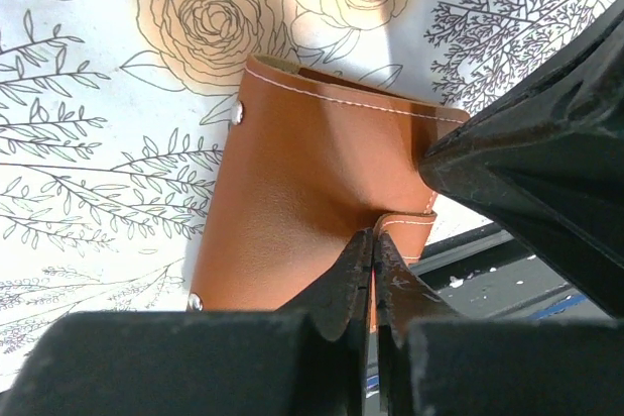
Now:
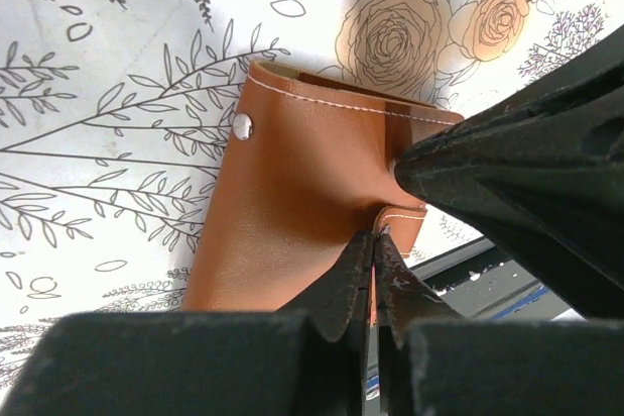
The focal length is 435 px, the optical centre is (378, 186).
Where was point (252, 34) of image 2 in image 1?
[24, 23]
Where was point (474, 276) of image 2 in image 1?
[456, 282]
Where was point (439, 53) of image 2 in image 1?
[290, 25]
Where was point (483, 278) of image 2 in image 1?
[469, 284]
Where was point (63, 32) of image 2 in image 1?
out of view
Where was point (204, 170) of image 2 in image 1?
[35, 169]
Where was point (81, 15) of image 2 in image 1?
out of view
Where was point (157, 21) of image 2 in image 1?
out of view
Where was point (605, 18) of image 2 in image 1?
out of view
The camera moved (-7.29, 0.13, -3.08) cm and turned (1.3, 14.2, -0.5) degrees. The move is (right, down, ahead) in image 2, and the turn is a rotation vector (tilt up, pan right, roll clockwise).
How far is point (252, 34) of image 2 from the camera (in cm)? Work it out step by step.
Match in image 1: (24, 23)
Lens distortion: small
Without the rotation = (24, 23) rotated by (-1.3, -14.2, 0.5) degrees = (-199, -17)
Shift in x = -199 − 252 = -451 px
Pixels from centre = -199 − 378 = -577 px
Depth = (focal length × move right − pixels from centre × move ahead) ÷ shift = (435 × (-7.29) − (-577) × (-3.08)) ÷ (-451) = (-3171.15 − 1777.16) ÷ (-451) = -4948.31 ÷ (-451) = 11.0 cm
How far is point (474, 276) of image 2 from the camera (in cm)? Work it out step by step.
Match in image 1: (456, 282)
Lens distortion: small
Without the rotation = (456, 282) rotated by (-1.3, -14.2, 0.5) degrees = (347, 291)
Shift in x = 347 − 474 = -127 px
Pixels from centre = 347 − 378 = -31 px
Depth = (focal length × move right − pixels from centre × move ahead) ÷ shift = (435 × (-7.29) − (-31) × (-3.08)) ÷ (-127) = (-3171.15 − 95.48) ÷ (-127) = -3266.63 ÷ (-127) = 25.7 cm
